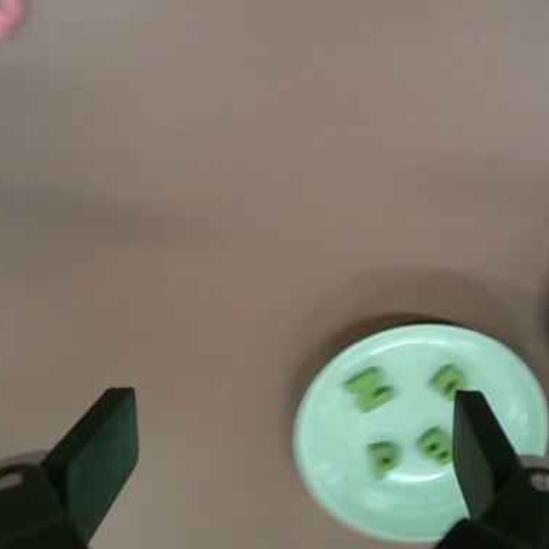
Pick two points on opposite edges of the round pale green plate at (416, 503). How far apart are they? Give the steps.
Actual size ≈ 20.1 cm
Opposite edges: (319, 503), (508, 349)
Apparent size = √((508 − 319)² + (503 − 349)²) = 244 px
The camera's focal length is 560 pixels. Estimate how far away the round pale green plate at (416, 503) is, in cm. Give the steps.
Depth = focal length × actual size / apparent size = 560 × 20.1 / 244 = 46.1 cm
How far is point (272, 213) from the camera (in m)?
0.424
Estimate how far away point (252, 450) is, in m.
0.476
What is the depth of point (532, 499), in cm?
10.0
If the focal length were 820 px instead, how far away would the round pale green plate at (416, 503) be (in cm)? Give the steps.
Depth = focal length × actual size / apparent size = 820 × 20.1 / 244 = 67.5 cm
